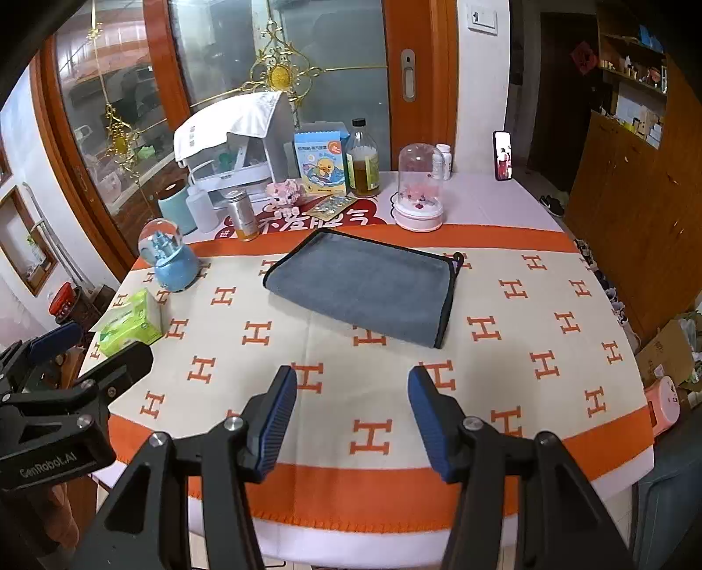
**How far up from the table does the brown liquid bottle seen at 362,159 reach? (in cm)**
18.8

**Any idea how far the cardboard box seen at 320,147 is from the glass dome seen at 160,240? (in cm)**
41.1

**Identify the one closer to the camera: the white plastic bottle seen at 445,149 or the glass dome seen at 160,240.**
glass dome

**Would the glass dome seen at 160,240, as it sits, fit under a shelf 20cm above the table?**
Yep.

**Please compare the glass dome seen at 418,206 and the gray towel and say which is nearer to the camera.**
gray towel

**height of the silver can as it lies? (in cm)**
11.1

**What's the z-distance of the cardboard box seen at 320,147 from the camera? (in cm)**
55.9

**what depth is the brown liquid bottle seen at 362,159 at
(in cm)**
55.1

